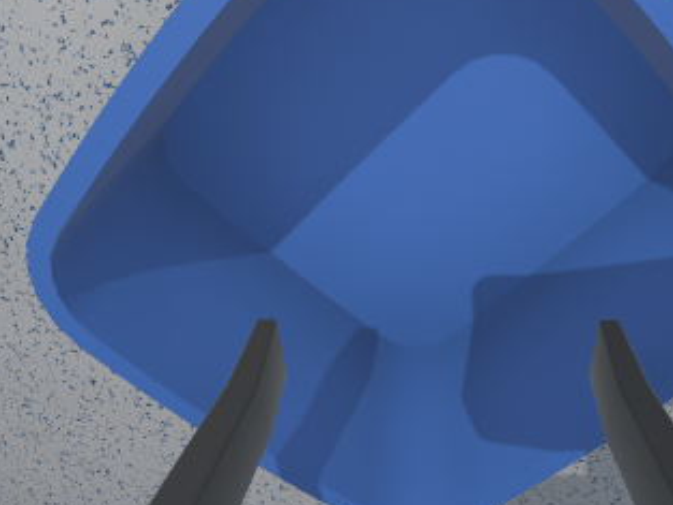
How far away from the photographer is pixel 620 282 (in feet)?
0.50

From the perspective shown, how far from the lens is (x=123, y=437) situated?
0.855 feet

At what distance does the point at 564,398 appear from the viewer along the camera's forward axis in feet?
0.47

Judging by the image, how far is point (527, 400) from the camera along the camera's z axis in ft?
0.51

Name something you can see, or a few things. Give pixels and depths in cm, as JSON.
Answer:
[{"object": "bin", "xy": [426, 175], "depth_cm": 17.5}]

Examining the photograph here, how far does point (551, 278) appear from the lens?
178 mm

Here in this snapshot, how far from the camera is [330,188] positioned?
18.1cm
